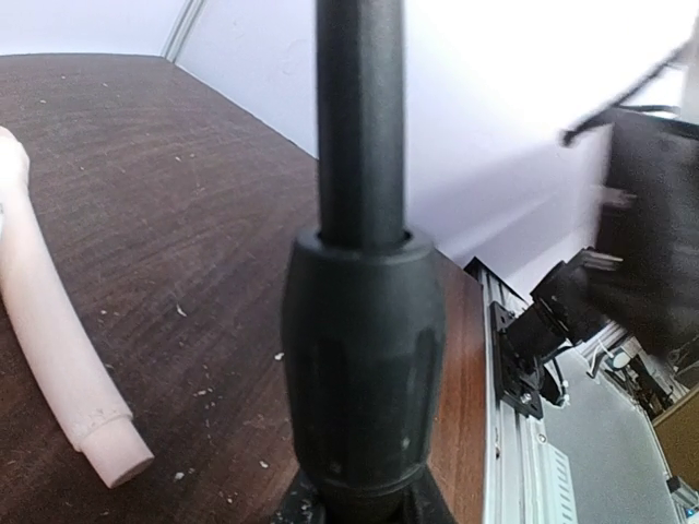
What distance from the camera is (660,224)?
69 mm

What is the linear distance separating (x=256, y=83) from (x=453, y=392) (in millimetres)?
588

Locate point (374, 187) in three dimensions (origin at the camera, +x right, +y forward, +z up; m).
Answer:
(0.002, 0.043, 0.010)

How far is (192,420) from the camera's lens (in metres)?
0.162

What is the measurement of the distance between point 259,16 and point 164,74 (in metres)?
0.201

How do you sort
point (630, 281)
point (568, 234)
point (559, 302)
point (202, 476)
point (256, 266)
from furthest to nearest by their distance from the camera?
point (568, 234)
point (559, 302)
point (256, 266)
point (202, 476)
point (630, 281)

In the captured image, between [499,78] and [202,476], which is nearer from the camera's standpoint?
[202,476]

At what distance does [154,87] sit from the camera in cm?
42.1

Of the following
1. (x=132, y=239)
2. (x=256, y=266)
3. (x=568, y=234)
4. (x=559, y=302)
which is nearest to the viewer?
(x=132, y=239)

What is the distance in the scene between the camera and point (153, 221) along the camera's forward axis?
0.809 ft

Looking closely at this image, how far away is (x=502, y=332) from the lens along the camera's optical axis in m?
0.424

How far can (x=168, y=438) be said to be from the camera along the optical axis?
14.7cm

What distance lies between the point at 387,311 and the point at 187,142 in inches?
15.79

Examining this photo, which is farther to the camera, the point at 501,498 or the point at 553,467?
the point at 553,467

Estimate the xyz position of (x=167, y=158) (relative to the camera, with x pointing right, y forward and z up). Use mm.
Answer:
(-188, 316, 112)

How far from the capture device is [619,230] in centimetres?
8.7

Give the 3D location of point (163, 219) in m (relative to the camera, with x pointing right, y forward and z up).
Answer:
(-0.150, 0.253, 0.041)

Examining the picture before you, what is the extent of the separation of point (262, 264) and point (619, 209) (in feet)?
0.829

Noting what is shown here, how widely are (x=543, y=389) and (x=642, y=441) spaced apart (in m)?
0.356

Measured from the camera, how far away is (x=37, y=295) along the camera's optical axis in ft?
0.399

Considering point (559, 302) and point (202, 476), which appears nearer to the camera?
point (202, 476)

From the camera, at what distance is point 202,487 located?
0.139 meters

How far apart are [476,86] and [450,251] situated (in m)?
0.277
